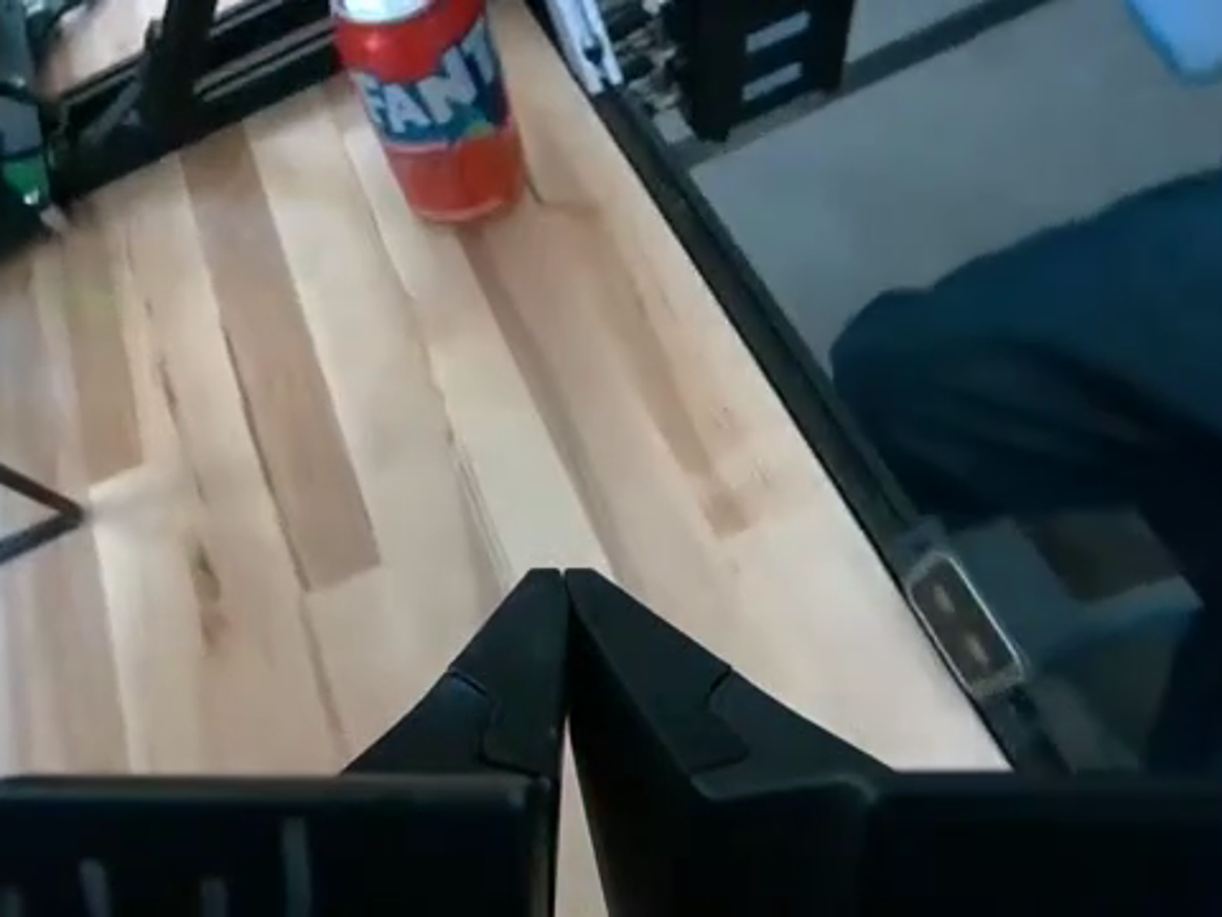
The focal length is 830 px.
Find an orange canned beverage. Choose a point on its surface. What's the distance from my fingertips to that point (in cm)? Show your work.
Where the fingertips would meet: pixel (568, 609), depth ~ 11.0 cm
Orange canned beverage: pixel (434, 103), depth ~ 34.7 cm
Forward = object depth - fingertip depth = 34.7 - 11.0 = 23.7 cm
Right of the fingertips ~ -3.4 cm
Down from the fingertips ~ -17.2 cm
Straight-line distance = sqrt(forward**2 + right**2 + down**2) = sqrt(23.7**2 + (-3.4)**2 + (-17.2)**2) = 29.5 cm
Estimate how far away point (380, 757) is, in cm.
6.0
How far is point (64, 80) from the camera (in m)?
0.544
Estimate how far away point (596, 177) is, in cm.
42.1
